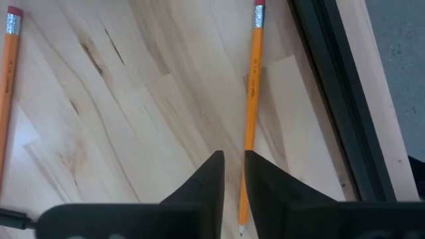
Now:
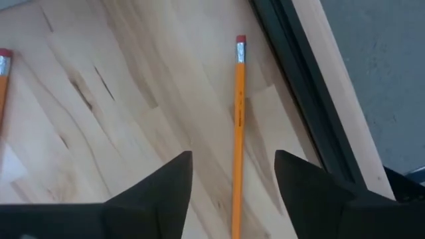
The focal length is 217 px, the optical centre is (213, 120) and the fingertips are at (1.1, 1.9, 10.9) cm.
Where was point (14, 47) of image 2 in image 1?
[25, 6]
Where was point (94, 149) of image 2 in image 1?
[104, 115]
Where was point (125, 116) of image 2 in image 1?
[135, 82]
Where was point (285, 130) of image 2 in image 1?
[301, 103]
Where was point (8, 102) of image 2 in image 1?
[20, 64]
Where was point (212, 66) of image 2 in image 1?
[228, 32]
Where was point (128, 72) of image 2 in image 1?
[139, 36]
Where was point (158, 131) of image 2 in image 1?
[168, 100]
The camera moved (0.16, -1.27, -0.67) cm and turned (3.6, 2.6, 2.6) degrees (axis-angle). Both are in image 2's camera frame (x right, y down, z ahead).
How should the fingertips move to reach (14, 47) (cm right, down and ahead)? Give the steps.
Match in image 1: (25, 6)
Lens distortion: small
Corrected for the turn = (25, 6) rotated by (-3.6, -2.6, -2.6) degrees = (8, 27)
Disparity in y = 27 − 47 = -20 px
Pixels from centre = 27 − 120 = -93 px
Depth = (focal length × move down − pixels from centre × move ahead) ÷ disparity = (217 × (-1.27) − (-93) × (-0.67)) ÷ (-20) = (-275.59 − 62.31) ÷ (-20) = -337.9 ÷ (-20) = 16.9 cm
Right of the camera ≈ -15.7 cm
Down from the camera ≈ -5.8 cm
Offset = (right, down, depth) − fingertips = (-15.7, -5.8, 16.9) − (1.1, 1.9, 10.9) = (-16.8, -7.7, 6.0) cm
Between the fingers? no
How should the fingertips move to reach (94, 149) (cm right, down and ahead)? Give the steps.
Match in image 1: (104, 115)
Lens distortion: small
Corrected for the turn = (104, 115) rotated by (-3.6, -2.6, -2.6) degrees = (91, 134)
Disparity in y = 134 − 149 = -15 px
Pixels from centre = 134 − 120 = 14 px
Depth = (focal length × move down − pixels from centre × move ahead) ÷ disparity = (217 × (-1.27) − 14 × (-0.67)) ÷ (-15) = (-275.59 − (-9.38)) ÷ (-15) = -266.21 ÷ (-15) = 17.7 cm
Right of the camera = (x − centre x) × depth ÷ focal length = (94 − 213) × 17.7 ÷ 217 = -9.7 cm
Down from the camera = (y − centre y) × depth ÷ focal length = (149 − 120) × 17.7 ÷ 217 = 2.4 cm
Offset = (right, down, depth) − fingertips = (-9.7, 2.4, 17.7) − (1.1, 1.9, 10.9) = (-10.8, 0.5, 6.8) cm
Between the fingers? no
